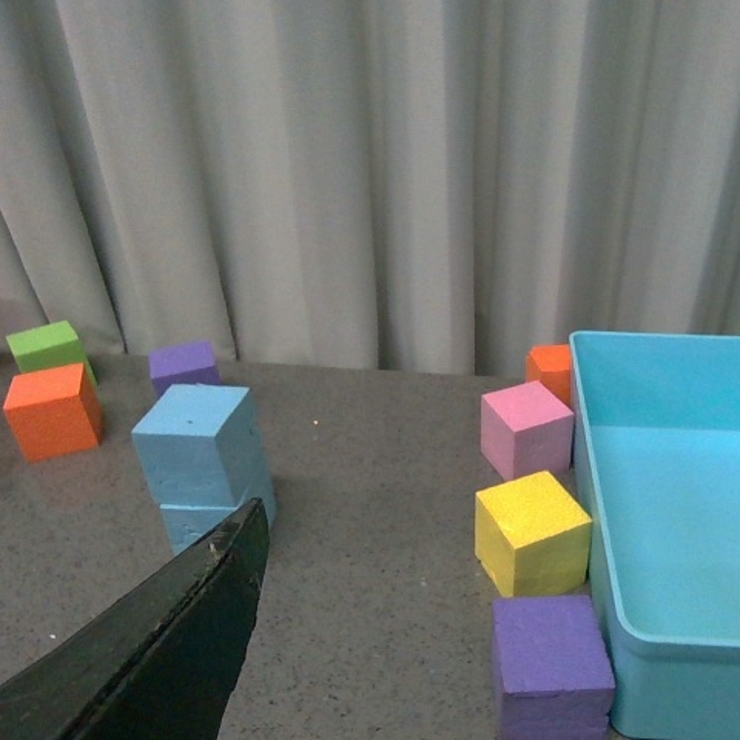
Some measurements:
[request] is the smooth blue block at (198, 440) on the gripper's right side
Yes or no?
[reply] No.
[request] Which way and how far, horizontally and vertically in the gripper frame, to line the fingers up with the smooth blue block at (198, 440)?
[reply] Move the gripper 7 in left and 6 in down.
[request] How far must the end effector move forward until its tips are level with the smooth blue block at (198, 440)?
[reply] 9 in or so.
